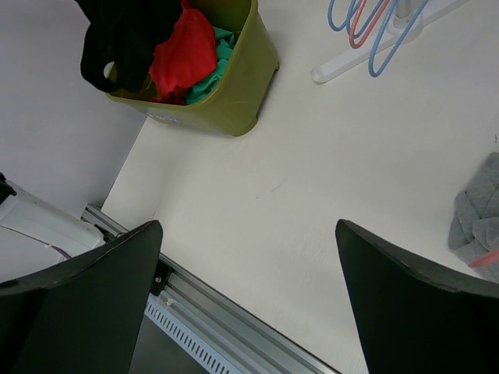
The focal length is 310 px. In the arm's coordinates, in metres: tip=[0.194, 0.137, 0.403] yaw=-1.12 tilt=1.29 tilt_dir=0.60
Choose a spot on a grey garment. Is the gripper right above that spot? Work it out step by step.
Grey garment: at (473, 235)
Where the gripper would land: (368, 283)
Gap right in the image ≈ 0.147 m
Gap up in the image ≈ 0.054 m
Image right, in the arm's axes = (cos(yaw), sin(yaw)) = (cos(-1.12), sin(-1.12)) = (0.436, -0.900)
Image up, in the arm's axes = (-sin(yaw), cos(yaw)) = (0.900, 0.436)
Move = gap right · image right + gap up · image up = 0.147 · (0.436, -0.900) + 0.054 · (0.900, 0.436) = (0.113, -0.109) m
New position = tip + move = (0.194, 0.137) + (0.113, -0.109) = (0.307, 0.028) m
Distance to move = √(0.113² + (-0.109)²) = 0.157 m
Lined up (within 0.02 m)? 0.157 ≥ 0.02, so no
